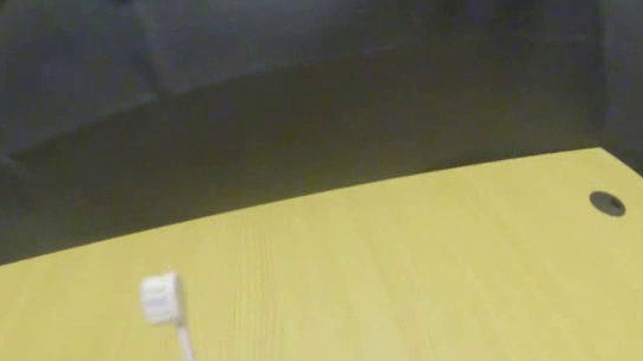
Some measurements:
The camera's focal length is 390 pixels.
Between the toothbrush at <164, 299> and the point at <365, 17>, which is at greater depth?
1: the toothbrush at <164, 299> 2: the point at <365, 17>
2
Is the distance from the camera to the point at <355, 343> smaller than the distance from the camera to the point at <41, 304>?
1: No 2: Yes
2
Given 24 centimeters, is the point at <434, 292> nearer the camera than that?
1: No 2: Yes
1
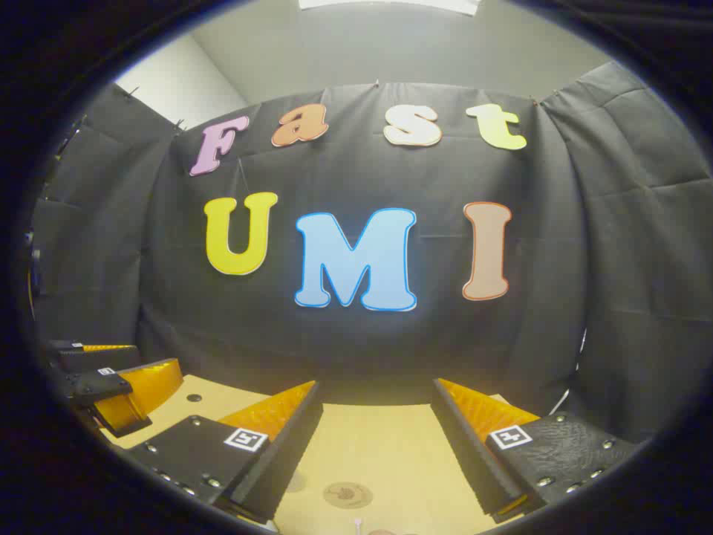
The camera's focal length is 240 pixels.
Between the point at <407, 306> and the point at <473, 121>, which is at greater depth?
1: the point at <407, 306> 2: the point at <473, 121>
2
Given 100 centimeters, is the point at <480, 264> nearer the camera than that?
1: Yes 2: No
1
